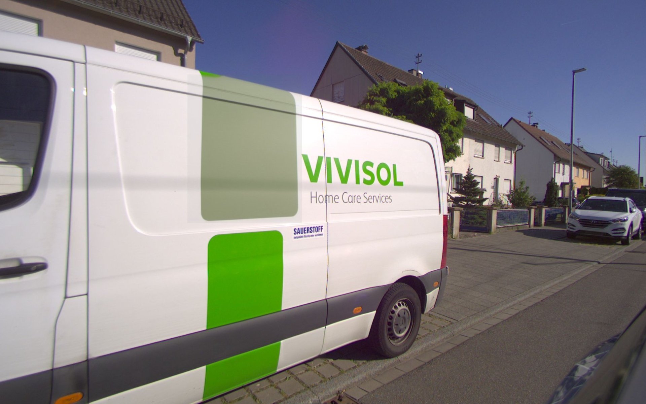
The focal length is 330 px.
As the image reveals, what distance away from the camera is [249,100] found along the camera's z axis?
2185 mm

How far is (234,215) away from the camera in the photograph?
2.09m

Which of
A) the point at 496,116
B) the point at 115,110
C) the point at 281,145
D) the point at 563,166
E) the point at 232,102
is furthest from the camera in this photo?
the point at 563,166

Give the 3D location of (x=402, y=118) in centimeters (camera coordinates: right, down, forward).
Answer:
(84, -77, 334)

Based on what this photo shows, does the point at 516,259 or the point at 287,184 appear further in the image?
the point at 516,259

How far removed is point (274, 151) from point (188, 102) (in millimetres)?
615

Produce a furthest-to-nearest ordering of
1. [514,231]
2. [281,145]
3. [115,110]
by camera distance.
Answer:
[514,231]
[281,145]
[115,110]

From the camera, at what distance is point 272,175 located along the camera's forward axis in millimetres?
2308

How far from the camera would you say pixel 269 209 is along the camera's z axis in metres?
2.28

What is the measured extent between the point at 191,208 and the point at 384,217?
5.55 ft

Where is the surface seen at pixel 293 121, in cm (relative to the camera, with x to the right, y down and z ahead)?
(-19, -54, 246)

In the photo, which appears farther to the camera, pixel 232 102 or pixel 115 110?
pixel 232 102

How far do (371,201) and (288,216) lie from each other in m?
0.89

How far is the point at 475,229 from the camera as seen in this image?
1342cm

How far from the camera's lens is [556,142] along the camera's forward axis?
4154cm

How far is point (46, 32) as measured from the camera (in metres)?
1.56

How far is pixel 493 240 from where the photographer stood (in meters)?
10.6

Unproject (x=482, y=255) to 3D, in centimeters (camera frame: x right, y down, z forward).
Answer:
(406, 135, 827)

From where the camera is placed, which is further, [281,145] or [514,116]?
[514,116]

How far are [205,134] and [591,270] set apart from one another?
880 cm

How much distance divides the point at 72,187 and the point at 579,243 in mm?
13794

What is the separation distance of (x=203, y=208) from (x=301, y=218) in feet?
2.43

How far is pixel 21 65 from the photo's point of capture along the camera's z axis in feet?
4.87
